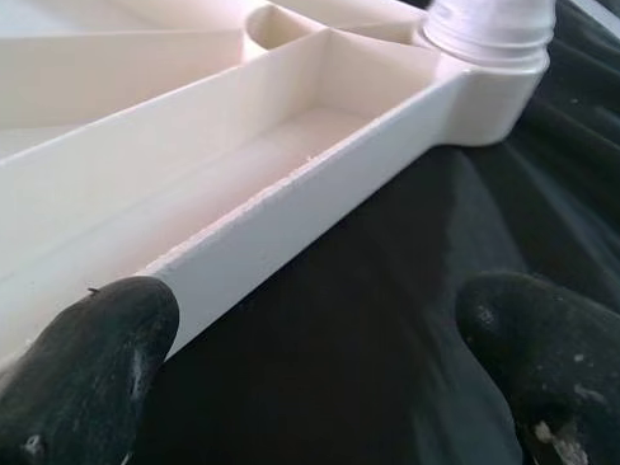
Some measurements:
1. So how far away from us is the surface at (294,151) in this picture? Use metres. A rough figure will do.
0.21 metres
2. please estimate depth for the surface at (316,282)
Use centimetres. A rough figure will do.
16 centimetres
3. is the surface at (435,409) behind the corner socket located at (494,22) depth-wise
no
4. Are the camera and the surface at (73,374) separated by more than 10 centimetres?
no
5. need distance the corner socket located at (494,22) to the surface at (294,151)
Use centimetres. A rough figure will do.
10 centimetres
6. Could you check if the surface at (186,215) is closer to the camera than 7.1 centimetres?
no
